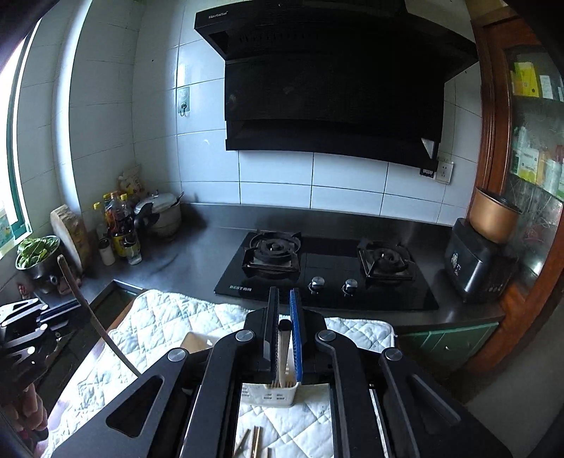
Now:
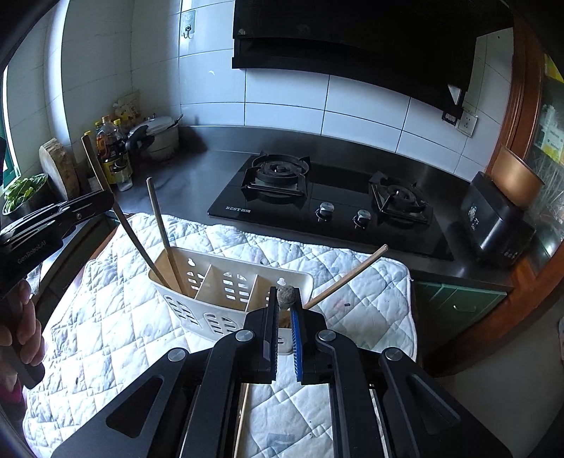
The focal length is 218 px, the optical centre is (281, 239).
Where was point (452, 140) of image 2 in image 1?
[432, 192]
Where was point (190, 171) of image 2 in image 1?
[194, 248]
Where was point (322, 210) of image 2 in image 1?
[313, 284]
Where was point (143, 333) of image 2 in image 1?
hidden
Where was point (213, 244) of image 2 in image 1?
[222, 321]
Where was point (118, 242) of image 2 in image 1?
[136, 315]
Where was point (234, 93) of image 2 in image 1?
[229, 173]
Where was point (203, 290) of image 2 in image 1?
hidden
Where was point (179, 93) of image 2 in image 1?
[179, 170]
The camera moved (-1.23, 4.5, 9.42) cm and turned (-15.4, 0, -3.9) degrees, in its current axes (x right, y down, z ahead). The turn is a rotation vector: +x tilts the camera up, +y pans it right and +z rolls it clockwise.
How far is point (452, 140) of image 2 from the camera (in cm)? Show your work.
Match in image 1: (432, 192)
Lens distortion: too large to triangulate
Depth by eye ≈ 65.0 cm
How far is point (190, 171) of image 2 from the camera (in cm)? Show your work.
Match in image 1: (194, 248)
Lens distortion: too large to triangulate
Depth by eye ≈ 75.8 cm
